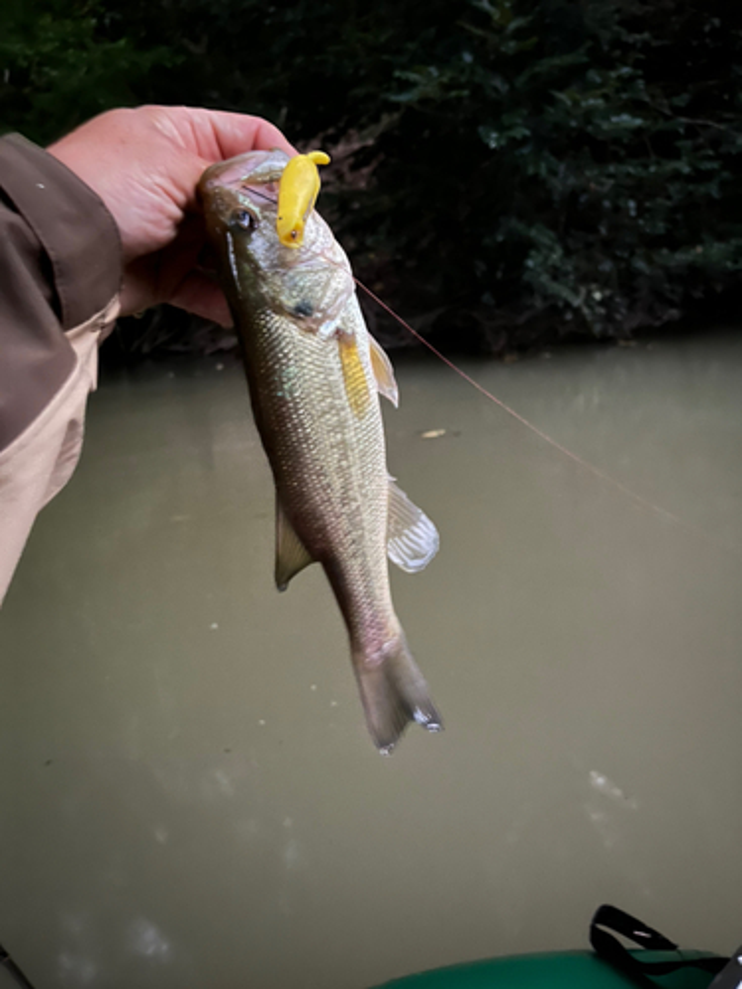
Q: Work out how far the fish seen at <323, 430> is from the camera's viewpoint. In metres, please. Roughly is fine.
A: 0.55 m
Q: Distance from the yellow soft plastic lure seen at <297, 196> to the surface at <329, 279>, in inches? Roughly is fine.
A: 2 in
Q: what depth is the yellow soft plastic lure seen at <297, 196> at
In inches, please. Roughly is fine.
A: 21 in
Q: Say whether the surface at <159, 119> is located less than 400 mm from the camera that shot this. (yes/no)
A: no
